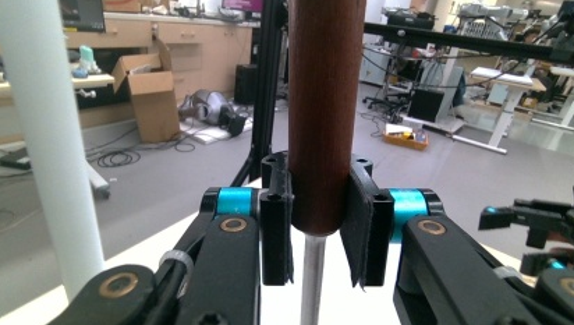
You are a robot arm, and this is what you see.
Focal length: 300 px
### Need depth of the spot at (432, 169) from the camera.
Maybe 2.40 m.

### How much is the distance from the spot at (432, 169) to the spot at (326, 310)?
About 2.27 m, straight-line.

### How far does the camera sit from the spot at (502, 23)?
The camera is 3.13 m from the spot at (502, 23).

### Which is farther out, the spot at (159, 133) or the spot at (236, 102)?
That would be the spot at (236, 102).

